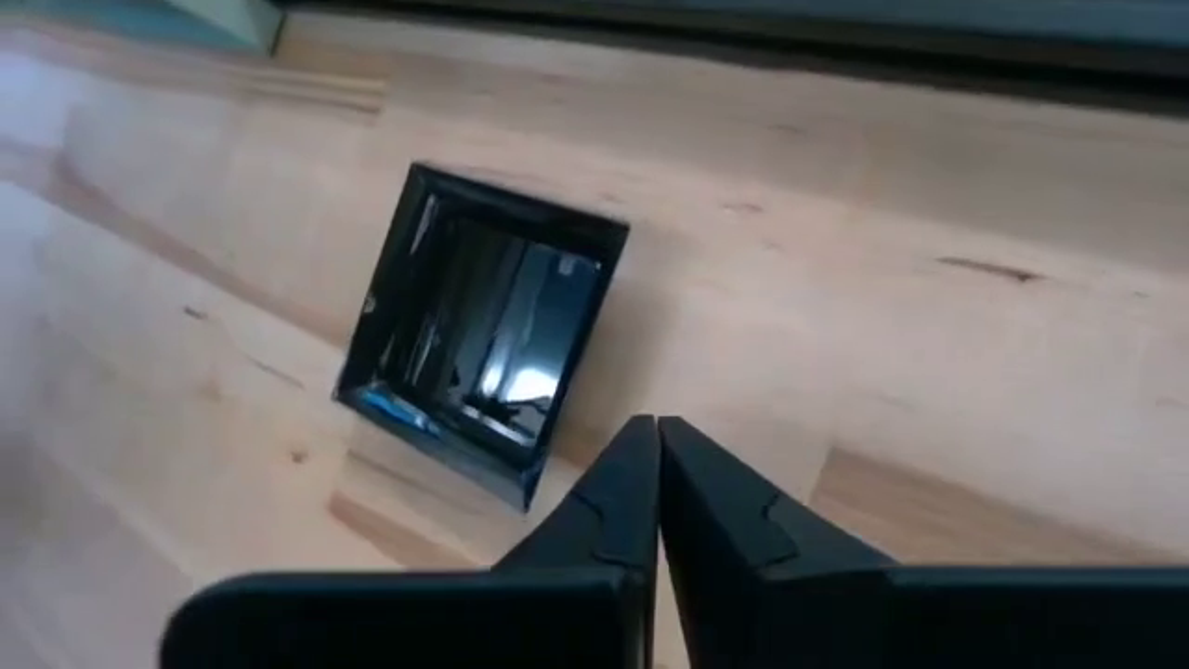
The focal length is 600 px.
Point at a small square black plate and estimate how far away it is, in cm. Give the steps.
Location: (496, 259)
Opposite edges: (427, 452), (521, 196)
Apparent size = sqrt((521 - 427)^2 + (452 - 196)^2) = 273 px
Actual size: about 6.2 cm
Distance = focal length * actual size / apparent size = 600 * 6.2 / 273 = 13.6 cm
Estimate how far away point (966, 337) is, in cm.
10.6
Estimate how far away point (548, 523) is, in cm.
6.7
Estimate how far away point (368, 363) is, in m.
0.15
